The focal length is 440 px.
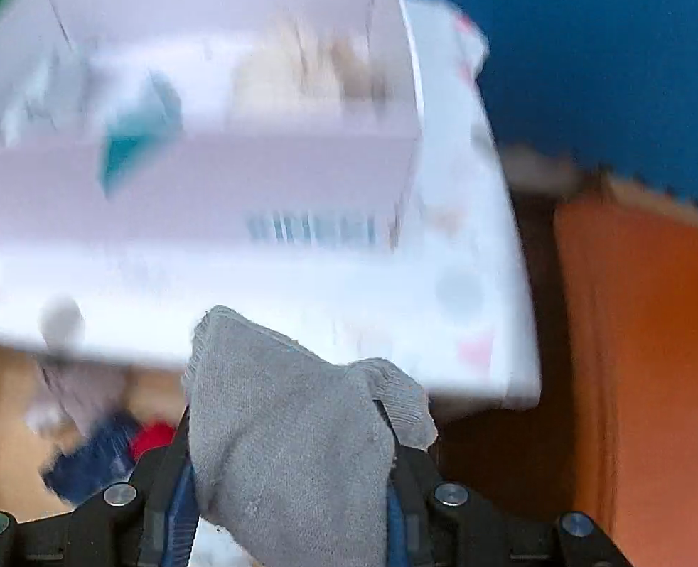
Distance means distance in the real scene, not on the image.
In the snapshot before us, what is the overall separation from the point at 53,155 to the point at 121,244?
0.256 ft

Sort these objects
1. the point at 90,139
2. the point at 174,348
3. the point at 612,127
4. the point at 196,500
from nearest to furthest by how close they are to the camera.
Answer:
the point at 196,500 → the point at 90,139 → the point at 174,348 → the point at 612,127

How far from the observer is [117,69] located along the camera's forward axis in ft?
0.992

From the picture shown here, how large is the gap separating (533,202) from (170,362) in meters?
0.663

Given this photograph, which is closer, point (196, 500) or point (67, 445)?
point (196, 500)

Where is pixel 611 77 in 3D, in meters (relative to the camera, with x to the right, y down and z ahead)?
(0.336, -0.253, 0.430)

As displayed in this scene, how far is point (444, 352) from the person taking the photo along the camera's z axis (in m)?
0.230

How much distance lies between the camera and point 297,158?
0.618 ft

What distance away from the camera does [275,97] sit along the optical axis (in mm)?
247

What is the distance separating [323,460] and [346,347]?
0.142 metres

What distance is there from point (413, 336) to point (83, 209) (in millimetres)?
200

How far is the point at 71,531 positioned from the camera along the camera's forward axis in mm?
56

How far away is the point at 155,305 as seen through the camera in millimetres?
229

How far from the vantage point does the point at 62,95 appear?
9.92 inches

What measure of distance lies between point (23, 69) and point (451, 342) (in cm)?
37.2

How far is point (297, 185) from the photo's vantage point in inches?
8.15

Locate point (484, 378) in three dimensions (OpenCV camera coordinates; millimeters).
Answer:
(74, 50, 226)

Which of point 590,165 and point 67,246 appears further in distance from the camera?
point 590,165

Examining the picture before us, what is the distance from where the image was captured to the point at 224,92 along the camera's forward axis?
29.2 cm

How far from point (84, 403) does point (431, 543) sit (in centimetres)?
31.9

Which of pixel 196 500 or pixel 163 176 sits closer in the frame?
pixel 196 500

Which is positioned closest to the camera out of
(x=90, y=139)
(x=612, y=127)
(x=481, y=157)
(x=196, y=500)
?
(x=196, y=500)

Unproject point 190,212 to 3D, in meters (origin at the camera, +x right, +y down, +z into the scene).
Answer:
(-0.084, -0.039, 0.221)
